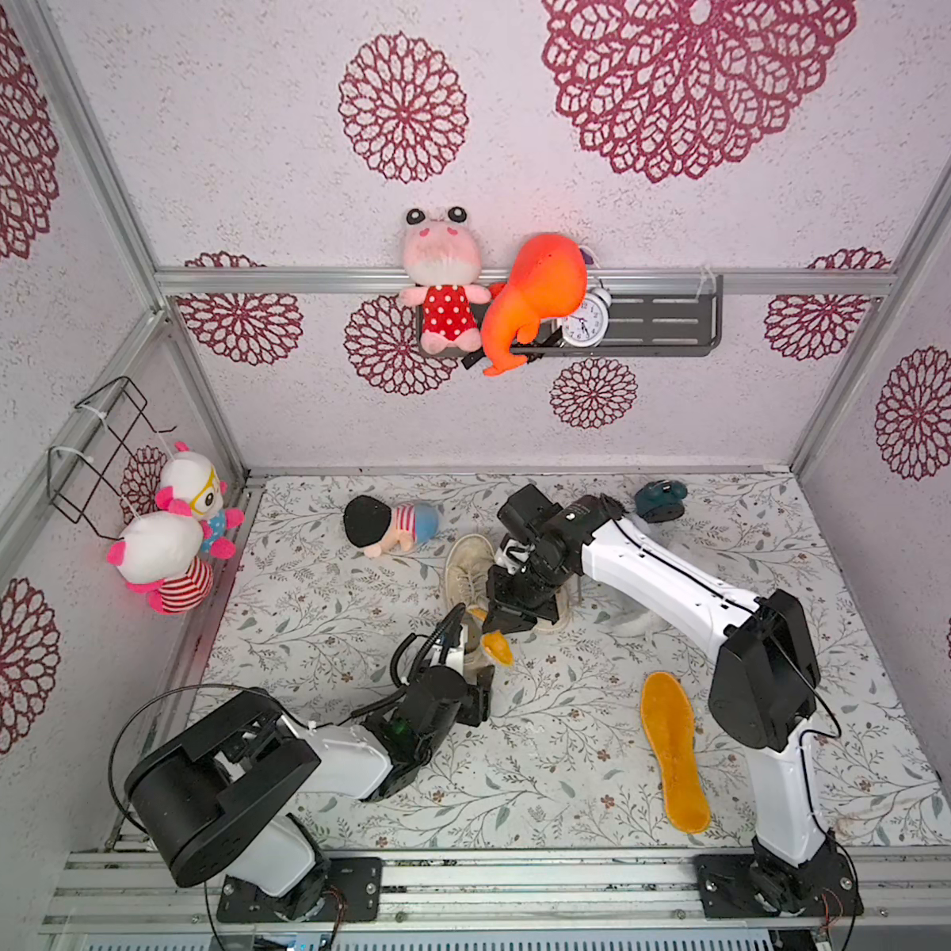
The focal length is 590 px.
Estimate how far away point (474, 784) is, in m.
0.842
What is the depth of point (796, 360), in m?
1.087
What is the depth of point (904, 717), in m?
0.902
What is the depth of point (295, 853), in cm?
61.4
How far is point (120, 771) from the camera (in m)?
0.454
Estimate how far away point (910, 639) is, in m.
0.957
